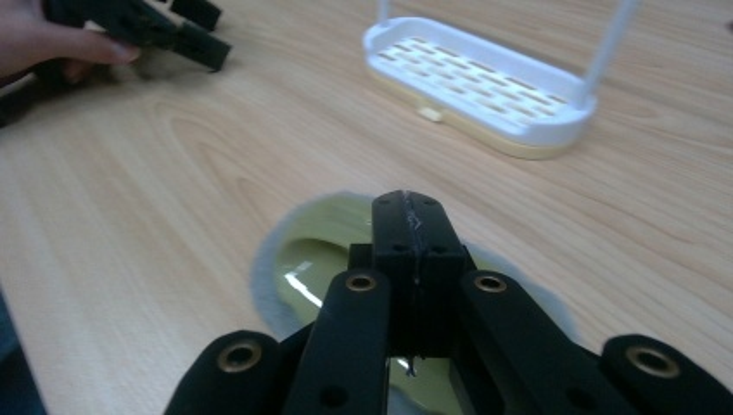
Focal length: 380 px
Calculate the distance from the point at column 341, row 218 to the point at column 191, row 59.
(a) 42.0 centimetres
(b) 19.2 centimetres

b

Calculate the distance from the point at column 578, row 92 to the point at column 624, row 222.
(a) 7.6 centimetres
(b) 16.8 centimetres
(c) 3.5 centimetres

a

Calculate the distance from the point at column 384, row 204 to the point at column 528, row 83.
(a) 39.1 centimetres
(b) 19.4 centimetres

b

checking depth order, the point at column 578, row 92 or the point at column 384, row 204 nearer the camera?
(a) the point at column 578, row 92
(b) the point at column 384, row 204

b

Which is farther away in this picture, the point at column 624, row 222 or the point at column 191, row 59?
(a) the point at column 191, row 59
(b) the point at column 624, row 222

a

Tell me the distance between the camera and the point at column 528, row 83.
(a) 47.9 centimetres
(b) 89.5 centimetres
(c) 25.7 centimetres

c

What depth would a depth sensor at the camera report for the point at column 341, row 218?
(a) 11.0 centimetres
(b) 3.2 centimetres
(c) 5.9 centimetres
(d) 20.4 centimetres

d

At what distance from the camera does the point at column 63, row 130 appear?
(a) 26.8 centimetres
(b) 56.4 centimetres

a

